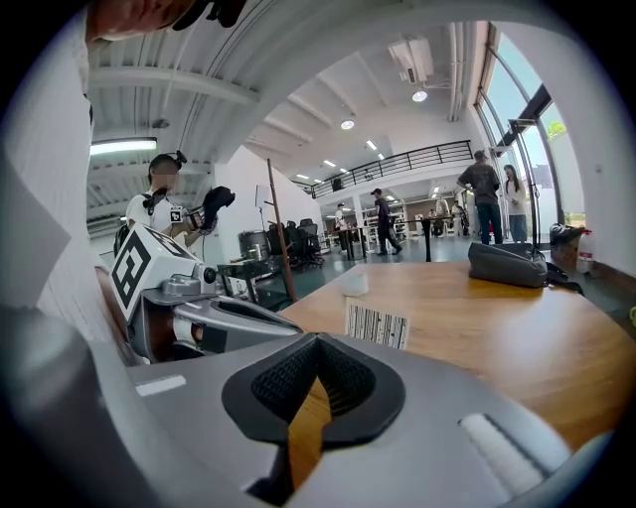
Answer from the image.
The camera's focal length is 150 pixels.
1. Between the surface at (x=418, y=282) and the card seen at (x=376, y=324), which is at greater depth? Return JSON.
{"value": "surface at (x=418, y=282)"}
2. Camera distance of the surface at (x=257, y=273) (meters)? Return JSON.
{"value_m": 1.42}
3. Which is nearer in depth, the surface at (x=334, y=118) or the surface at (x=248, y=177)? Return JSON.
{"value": "surface at (x=248, y=177)"}
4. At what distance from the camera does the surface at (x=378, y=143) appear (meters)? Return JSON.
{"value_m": 4.56}
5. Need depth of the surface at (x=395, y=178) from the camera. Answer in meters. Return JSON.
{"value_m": 4.81}
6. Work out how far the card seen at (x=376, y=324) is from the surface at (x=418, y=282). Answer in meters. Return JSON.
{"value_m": 0.48}
